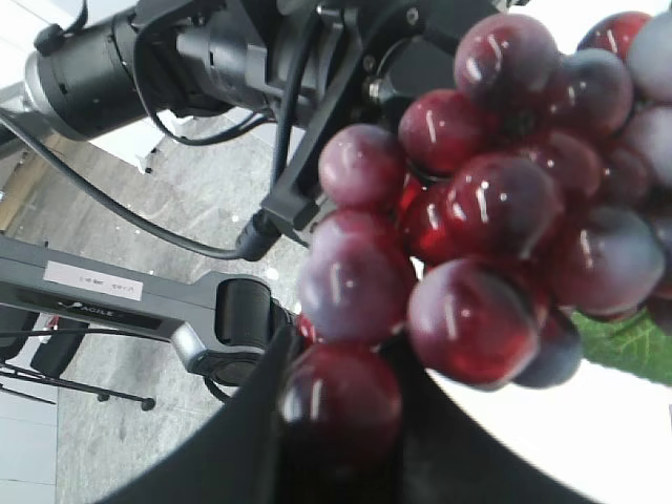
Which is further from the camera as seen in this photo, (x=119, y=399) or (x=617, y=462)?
(x=119, y=399)

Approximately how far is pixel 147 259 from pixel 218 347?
2.57 metres

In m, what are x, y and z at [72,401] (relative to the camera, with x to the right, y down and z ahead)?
(-1.493, 0.954, 2.926)

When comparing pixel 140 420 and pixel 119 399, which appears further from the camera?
pixel 119 399

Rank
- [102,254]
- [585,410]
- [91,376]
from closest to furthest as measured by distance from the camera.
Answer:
[585,410], [91,376], [102,254]

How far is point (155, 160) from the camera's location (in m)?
3.58

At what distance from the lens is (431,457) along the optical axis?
0.07m

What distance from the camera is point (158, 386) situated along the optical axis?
2.26 meters

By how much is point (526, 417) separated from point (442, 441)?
1.363 feet

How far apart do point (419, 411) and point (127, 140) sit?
3.77 metres

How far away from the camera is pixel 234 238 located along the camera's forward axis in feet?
7.48

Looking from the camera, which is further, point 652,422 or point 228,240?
point 228,240

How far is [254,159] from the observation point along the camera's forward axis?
2.46 meters

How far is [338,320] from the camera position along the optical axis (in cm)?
8.9

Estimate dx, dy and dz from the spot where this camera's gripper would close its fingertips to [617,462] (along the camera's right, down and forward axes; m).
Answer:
(0.206, 0.143, 0.259)

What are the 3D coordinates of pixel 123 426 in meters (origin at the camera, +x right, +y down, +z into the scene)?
(-0.972, 0.881, 2.351)

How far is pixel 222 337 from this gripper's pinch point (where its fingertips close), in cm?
34.7

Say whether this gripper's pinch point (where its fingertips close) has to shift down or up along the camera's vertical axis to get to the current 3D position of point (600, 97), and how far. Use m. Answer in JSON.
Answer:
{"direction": "up", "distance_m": 0.051}

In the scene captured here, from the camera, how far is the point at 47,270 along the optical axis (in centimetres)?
39.0

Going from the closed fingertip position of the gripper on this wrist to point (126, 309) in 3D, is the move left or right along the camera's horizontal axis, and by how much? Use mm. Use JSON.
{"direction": "left", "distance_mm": 169}

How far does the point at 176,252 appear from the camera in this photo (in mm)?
2617

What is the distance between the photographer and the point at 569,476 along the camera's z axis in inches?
15.73

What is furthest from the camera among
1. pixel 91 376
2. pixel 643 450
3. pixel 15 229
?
pixel 15 229

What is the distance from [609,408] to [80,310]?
16.52 inches

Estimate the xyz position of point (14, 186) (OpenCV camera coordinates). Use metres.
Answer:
(-2.332, -0.330, 3.739)

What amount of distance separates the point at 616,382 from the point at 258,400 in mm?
401
